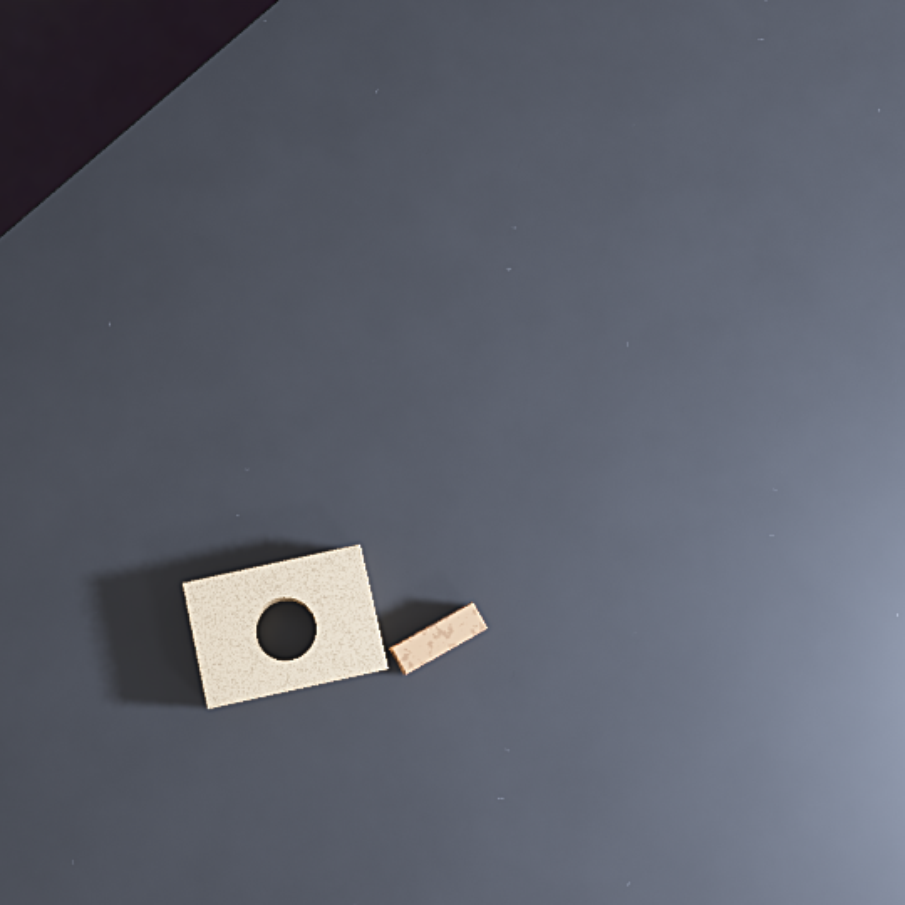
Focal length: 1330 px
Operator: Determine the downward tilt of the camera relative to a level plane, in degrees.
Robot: 79
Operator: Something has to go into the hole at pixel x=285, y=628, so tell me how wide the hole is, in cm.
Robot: 3.6
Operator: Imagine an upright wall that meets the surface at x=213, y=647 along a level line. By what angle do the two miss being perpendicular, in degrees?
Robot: 0
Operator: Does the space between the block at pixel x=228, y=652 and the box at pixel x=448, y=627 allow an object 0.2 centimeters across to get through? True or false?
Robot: true
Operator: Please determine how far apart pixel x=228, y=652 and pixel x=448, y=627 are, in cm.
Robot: 12.7
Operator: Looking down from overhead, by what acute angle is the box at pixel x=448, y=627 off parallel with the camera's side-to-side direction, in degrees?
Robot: 30
